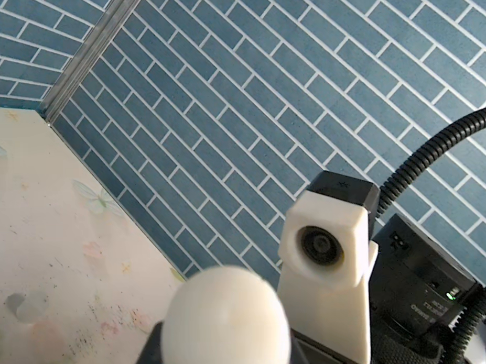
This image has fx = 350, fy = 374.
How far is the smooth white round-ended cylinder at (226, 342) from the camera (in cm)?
7.1
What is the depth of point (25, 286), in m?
0.439
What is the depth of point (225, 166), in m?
0.738
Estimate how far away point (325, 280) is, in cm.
13.5
